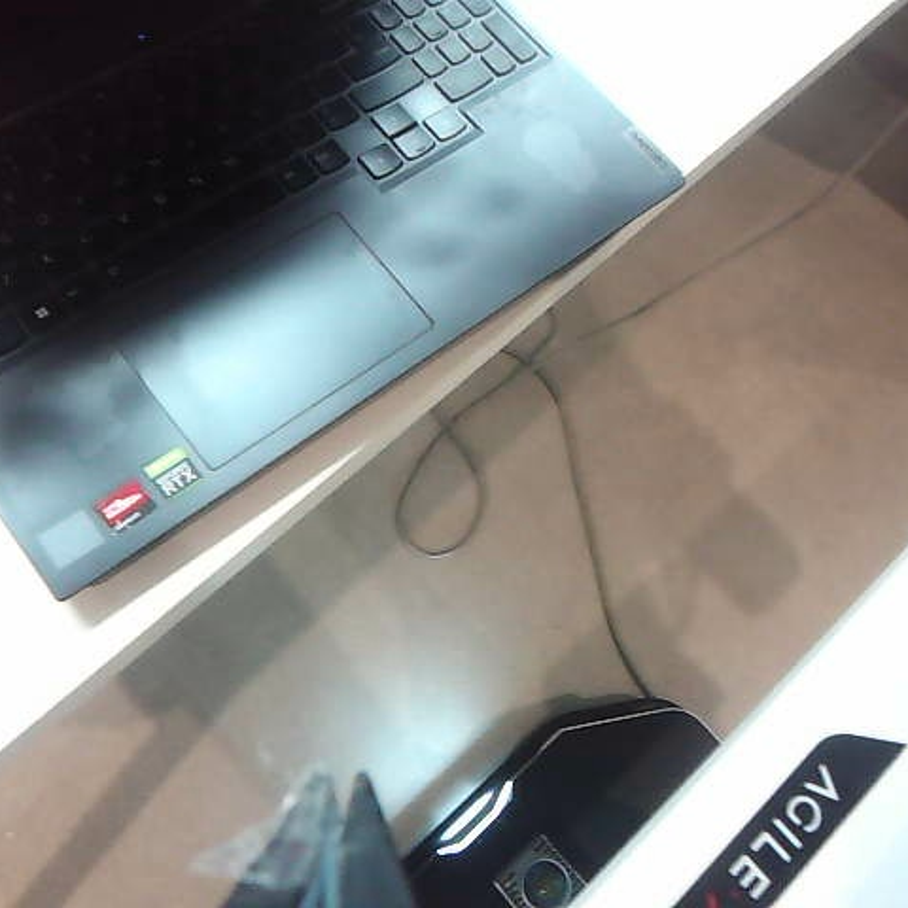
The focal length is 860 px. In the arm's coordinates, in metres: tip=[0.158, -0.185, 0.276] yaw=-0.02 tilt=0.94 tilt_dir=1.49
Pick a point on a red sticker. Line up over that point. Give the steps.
Red sticker: pixel (127, 506)
Spot straight below the gripper: (335, 838)
Error right in the picture ≈ -0.091 m
Error up in the picture ≈ 0.119 m
Picture right, in the arm's axes = (cos(yaw), sin(yaw)) = (cos(-0.02), sin(-0.02)) = (1.000, -0.020)
Picture up, in the arm's axes = (-sin(yaw), cos(yaw)) = (0.020, 1.000)
Move = error right · picture right + error up · picture up = -0.091 · (1.000, -0.020) + 0.119 · (0.020, 1.000) = (-0.089, 0.121) m
Target = tip + move = (0.158, -0.185) + (-0.089, 0.121) = (0.069, -0.064) m
Length of the move = √((-0.089)² + 0.121²) = 0.150 m
Lined up before the move (within 0.02 m)? 0.150 ≥ 0.02, so no
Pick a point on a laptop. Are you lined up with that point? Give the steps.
Laptop: pixel (142, 237)
Spot straight below the gripper: (335, 838)
Error right in the picture ≈ -0.104 m
Error up in the picture ≈ 0.247 m
Picture right, in the arm's axes = (cos(yaw), sin(yaw)) = (cos(-0.02), sin(-0.02)) = (1.000, -0.020)
Picture up, in the arm's axes = (-sin(yaw), cos(yaw)) = (0.020, 1.000)
Move = error right · picture right + error up · picture up = -0.104 · (1.000, -0.020) + 0.247 · (0.020, 1.000) = (-0.099, 0.249) m
Target = tip + move = (0.158, -0.185) + (-0.099, 0.249) = (0.059, 0.064) m
Length of the move = √((-0.099)² + 0.249²) = 0.268 m
Lined up (within 0.02 m)? 0.268 ≥ 0.02, so no
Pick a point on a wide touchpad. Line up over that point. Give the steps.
Wide touchpad: pixel (261, 341)
Spot straight below the gripper: (335, 838)
Error right in the picture ≈ -0.046 m
Error up in the picture ≈ 0.199 m
Picture right, in the arm's axes = (cos(yaw), sin(yaw)) = (cos(-0.02), sin(-0.02)) = (1.000, -0.020)
Picture up, in the arm's axes = (-sin(yaw), cos(yaw)) = (0.020, 1.000)
Move = error right · picture right + error up · picture up = -0.046 · (1.000, -0.020) + 0.199 · (0.020, 1.000) = (-0.042, 0.200) m
Target = tip + move = (0.158, -0.185) + (-0.042, 0.200) = (0.116, 0.015) m
Length of the move = √((-0.042)² + 0.200²) = 0.204 m
Lined up before the move (within 0.02 m)? 0.204 ≥ 0.02, so no
